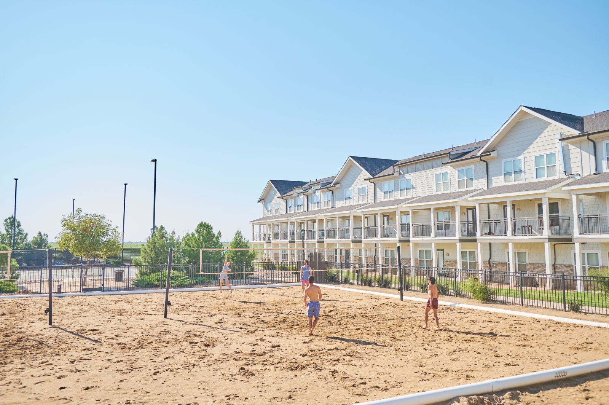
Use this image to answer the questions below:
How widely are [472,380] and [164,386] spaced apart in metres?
5.48

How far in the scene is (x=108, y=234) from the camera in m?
34.2

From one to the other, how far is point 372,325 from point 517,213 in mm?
18997

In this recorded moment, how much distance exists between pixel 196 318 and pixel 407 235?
24623mm

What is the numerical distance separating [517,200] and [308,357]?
2348 centimetres

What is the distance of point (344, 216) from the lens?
147 ft

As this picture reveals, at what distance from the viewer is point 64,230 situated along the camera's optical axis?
33.3 meters

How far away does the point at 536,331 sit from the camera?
12.2 m

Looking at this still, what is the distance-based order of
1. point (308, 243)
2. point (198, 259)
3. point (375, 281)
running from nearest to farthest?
1. point (375, 281)
2. point (198, 259)
3. point (308, 243)

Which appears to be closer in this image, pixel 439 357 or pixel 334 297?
pixel 439 357

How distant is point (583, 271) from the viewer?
24.7m

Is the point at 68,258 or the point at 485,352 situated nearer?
the point at 485,352

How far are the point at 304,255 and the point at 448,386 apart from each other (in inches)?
797

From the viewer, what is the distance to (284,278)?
32.1 m

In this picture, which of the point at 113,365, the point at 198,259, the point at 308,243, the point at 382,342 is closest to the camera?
the point at 113,365

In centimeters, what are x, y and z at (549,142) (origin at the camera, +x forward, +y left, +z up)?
(2636, -1504, 369)

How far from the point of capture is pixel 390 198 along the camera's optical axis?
39.8 meters

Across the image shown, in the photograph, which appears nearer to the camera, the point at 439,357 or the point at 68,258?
the point at 439,357

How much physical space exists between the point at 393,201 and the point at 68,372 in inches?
1262

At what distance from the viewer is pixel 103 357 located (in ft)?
31.9

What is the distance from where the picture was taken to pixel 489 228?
28.7 meters

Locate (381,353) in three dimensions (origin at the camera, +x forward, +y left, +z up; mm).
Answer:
(9898, -1780, -3477)

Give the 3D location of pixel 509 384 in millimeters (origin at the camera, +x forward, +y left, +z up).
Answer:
(7223, -3455, -3063)
